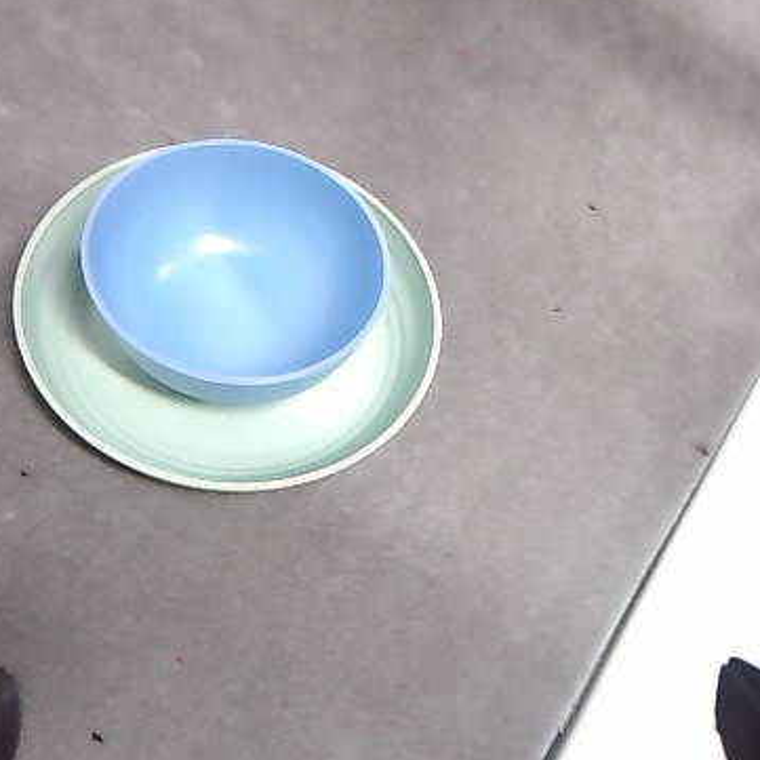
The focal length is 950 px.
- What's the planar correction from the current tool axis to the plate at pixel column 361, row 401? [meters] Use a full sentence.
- Aligning the claw with the plate at pixel column 361, row 401 in the gripper's own frame takes 0.006 meters left and 0.065 meters down.
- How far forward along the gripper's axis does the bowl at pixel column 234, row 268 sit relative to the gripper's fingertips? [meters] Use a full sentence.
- In the gripper's forward direction, the gap from the tips to the bowl at pixel column 234, row 268 measures 0.387 meters.
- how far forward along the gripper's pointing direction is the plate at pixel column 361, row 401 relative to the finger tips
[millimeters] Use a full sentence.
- Projected onto the approach axis, the distance from the fingertips to the plate at pixel column 361, row 401 comes to 342 millimeters.
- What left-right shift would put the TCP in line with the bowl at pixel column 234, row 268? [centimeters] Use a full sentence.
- Taken left-right from the claw, the bowl at pixel column 234, row 268 is located 7.1 centimeters left.
